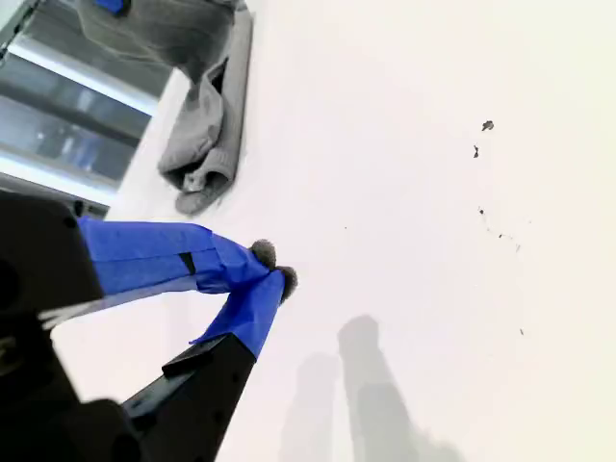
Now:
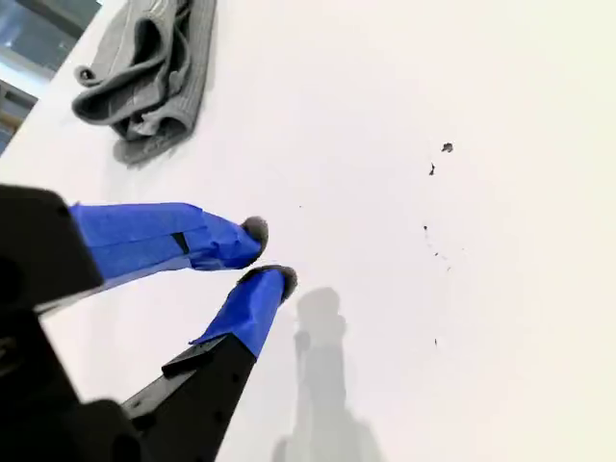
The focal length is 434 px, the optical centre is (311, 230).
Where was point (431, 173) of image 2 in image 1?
[475, 155]
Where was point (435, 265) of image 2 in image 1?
[499, 247]
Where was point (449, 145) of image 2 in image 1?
[490, 123]
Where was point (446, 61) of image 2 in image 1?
[469, 47]
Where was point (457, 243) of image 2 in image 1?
[520, 217]
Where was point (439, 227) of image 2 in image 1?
[495, 206]
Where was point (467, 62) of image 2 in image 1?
[491, 40]
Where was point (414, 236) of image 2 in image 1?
[467, 224]
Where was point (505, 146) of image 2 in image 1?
[551, 105]
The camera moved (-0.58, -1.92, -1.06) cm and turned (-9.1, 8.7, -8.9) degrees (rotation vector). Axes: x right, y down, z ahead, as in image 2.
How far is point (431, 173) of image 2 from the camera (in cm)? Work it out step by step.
In image 1: (475, 155)
Lens distortion: small
Without the rotation = (475, 155) rotated by (9.1, -8.7, 8.9) degrees = (422, 108)
Disparity in y = 108 − 173 = -65 px
Pixels from centre = 108 − 230 = -122 px
Depth = (focal length × move down − pixels from centre × move ahead) / disparity = (434 × (-1.92) − (-122) × (-1.06)) / (-65) = (-833.28 − 129.32) / (-65) = -962.6 / (-65) = 14.8 cm
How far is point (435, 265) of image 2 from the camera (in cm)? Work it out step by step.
In image 1: (499, 247)
Lens distortion: small
Without the rotation = (499, 247) rotated by (9.1, -8.7, 8.9) degrees = (426, 201)
Disparity in y = 201 − 265 = -64 px
Pixels from centre = 201 − 230 = -29 px
Depth = (focal length × move down − pixels from centre × move ahead) / disparity = (434 × (-1.92) − (-29) × (-1.06)) / (-64) = (-833.28 − 30.74) / (-64) = -864.02 / (-64) = 13.5 cm
